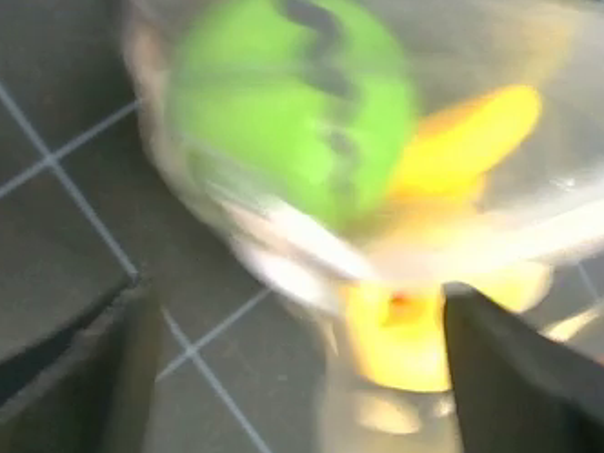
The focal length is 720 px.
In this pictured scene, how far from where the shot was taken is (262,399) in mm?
355

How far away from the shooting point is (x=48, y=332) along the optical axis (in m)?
0.314

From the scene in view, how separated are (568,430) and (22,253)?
27.6 cm

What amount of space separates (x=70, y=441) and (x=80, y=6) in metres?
0.262

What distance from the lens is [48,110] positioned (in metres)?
0.306

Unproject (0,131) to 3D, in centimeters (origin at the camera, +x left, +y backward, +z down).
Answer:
(12.6, -30.0, -4.0)

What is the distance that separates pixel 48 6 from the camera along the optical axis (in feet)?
0.995

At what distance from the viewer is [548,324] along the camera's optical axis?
0.421m

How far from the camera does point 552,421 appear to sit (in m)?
0.077

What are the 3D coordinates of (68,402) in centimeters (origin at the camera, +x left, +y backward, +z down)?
(2.8, -8.6, 2.1)

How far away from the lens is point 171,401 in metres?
0.337

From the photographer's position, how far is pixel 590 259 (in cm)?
43.1

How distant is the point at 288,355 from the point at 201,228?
0.078 metres

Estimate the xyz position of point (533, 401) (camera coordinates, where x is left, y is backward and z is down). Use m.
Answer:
(-0.027, -0.084, 0.021)

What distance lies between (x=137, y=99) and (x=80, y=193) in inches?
1.93

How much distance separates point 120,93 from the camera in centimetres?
31.8
